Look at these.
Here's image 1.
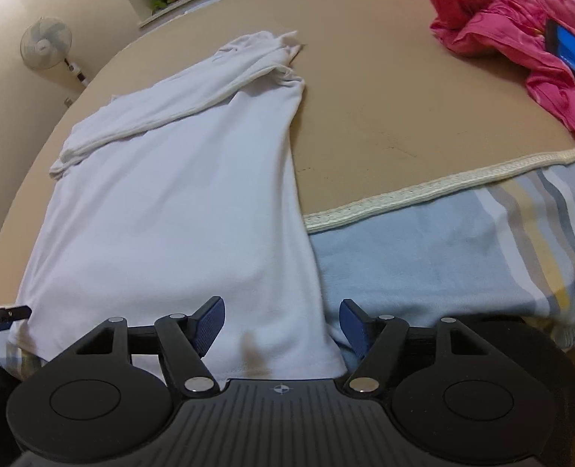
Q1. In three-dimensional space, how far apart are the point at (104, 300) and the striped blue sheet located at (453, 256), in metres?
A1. 0.310 m

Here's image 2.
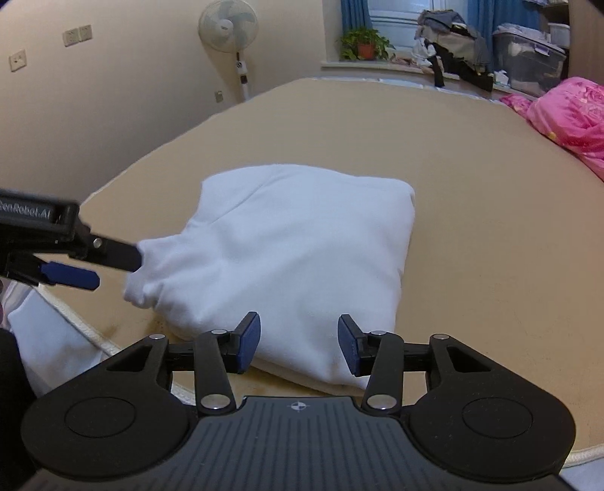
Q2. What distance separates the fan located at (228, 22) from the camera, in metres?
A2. 1.384 m

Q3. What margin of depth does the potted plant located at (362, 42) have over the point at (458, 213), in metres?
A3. 1.365 m

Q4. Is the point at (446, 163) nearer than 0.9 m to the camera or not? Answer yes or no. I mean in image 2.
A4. yes

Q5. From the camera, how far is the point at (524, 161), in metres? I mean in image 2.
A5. 0.523 m

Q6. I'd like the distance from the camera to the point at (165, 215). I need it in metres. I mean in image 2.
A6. 0.411 m

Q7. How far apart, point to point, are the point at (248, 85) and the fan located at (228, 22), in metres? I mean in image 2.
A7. 0.599 m

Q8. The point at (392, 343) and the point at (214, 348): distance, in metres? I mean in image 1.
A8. 0.146 m

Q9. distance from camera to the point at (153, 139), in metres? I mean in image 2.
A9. 1.550 m

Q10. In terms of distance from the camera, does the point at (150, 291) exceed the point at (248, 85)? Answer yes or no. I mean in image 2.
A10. no

